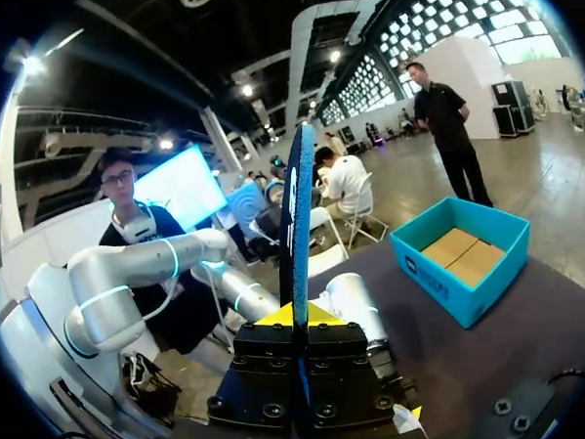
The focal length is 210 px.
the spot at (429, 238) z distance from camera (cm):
62.9
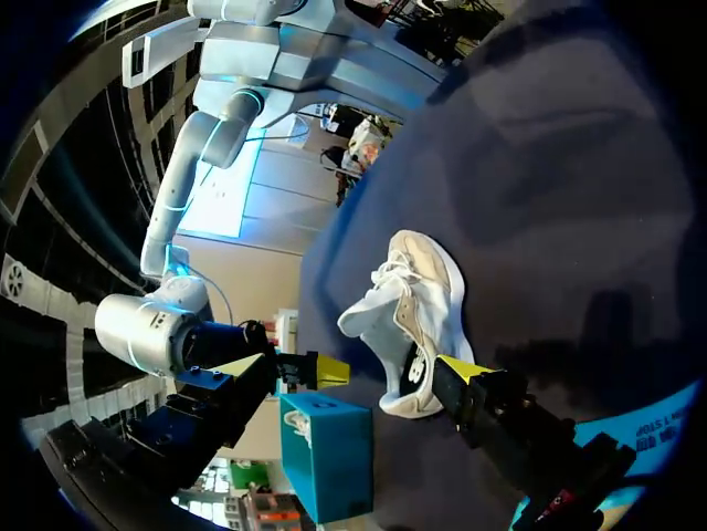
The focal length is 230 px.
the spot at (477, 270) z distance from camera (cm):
28.6
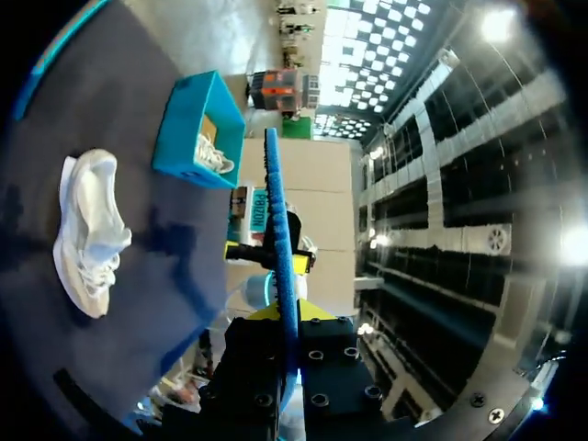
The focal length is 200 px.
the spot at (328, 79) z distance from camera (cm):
603.3
